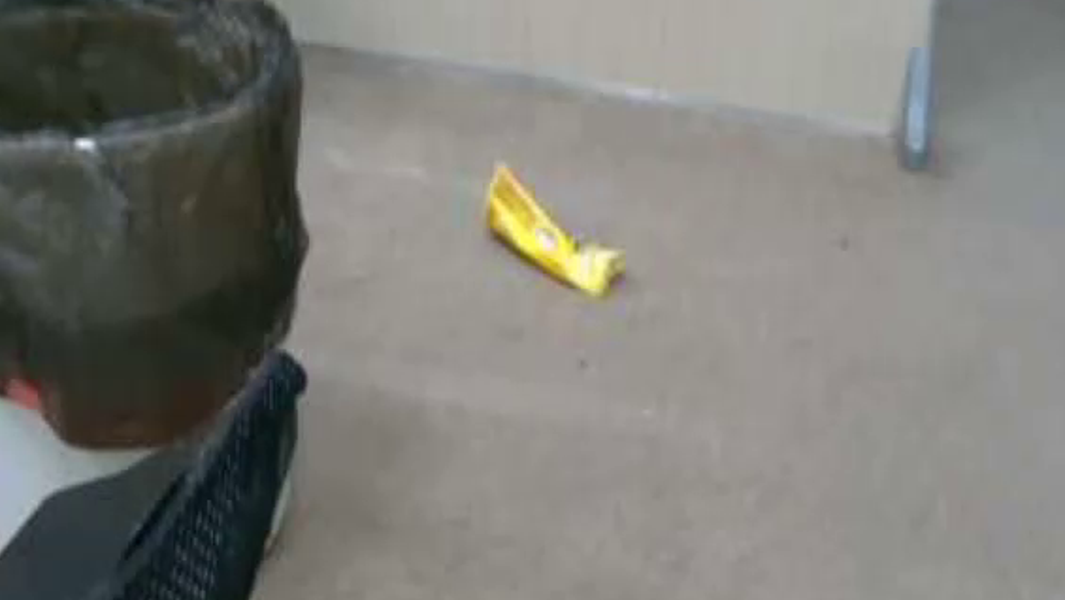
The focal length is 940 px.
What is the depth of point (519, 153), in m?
1.319
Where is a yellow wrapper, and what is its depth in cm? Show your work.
Location: (549, 240)
Edges: (486, 192), (611, 286)
Size in the image = sqrt((611 - 486)^2 + (286 - 192)^2) = 156 px
True size: about 18.1 cm
Depth = focal length * true size / size in the image = 940 * 18.1 / 156 = 109.1 cm
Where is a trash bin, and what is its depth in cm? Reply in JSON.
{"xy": [80, 225], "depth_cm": 47.6}
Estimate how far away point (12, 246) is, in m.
0.471
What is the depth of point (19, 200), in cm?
46.3
